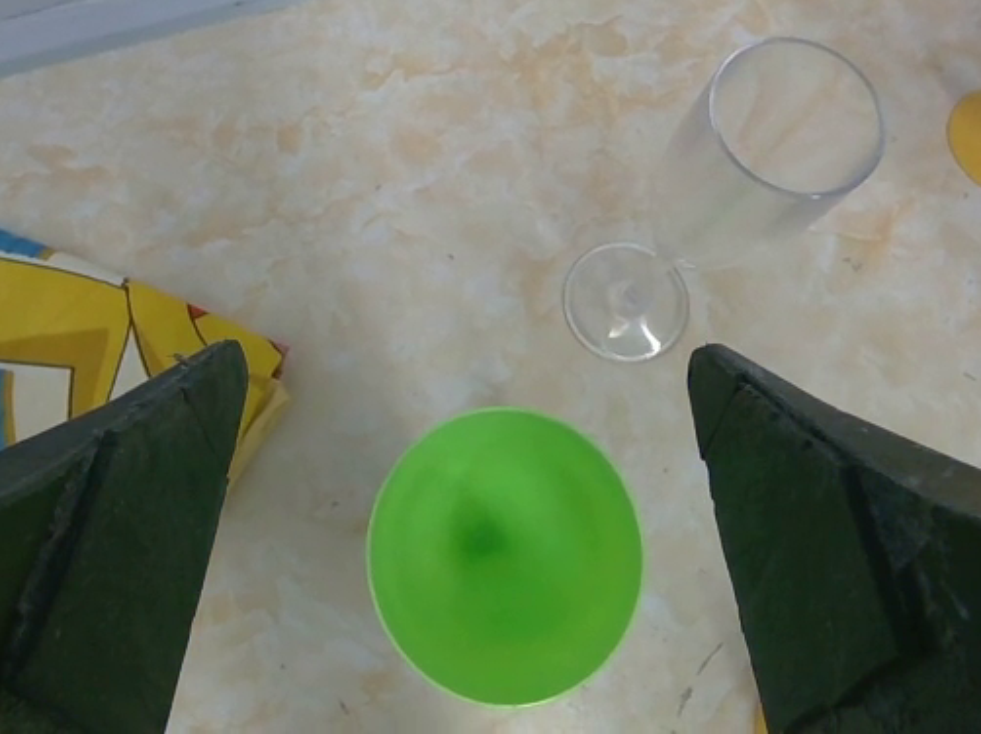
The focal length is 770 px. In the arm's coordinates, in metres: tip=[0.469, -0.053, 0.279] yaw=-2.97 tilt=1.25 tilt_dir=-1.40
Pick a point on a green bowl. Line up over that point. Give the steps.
Green bowl: at (503, 537)
Where the gripper would land: (470, 440)
Error right in the image ≈ 0.011 m
Error up in the image ≈ -0.027 m
Image right, in the arm's axes = (cos(yaw), sin(yaw)) = (cos(-2.97), sin(-2.97)) = (-0.985, -0.171)
Image up, in the arm's axes = (-sin(yaw), cos(yaw)) = (0.171, -0.985)
Move = error right × image right + error up × image up = 0.011 × (-0.985, -0.171) + (-0.027) × (0.171, -0.985) = (-0.015, 0.025) m
Target = tip + move = (0.469, -0.053) + (-0.015, 0.025) = (0.454, -0.028) m
Distance to move = √((-0.015)² + 0.025²) = 0.029 m
Lined up before the move (within 0.02 m)? 0.029 ≥ 0.02, so no
